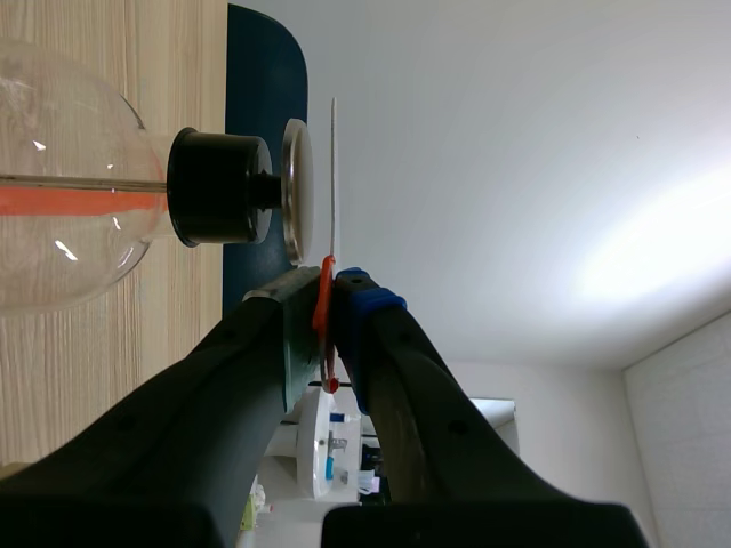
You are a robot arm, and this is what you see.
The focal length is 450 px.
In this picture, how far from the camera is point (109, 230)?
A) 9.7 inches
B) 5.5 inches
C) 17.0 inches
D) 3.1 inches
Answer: B
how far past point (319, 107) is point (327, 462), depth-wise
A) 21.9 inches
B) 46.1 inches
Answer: B
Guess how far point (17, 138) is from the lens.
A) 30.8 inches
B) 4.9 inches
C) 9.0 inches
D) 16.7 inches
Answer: B
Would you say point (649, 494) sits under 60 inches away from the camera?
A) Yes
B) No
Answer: B
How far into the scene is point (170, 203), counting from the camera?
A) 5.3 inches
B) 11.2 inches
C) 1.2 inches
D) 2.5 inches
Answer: A
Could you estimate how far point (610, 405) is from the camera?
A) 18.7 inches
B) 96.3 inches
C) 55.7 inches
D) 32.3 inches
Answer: B
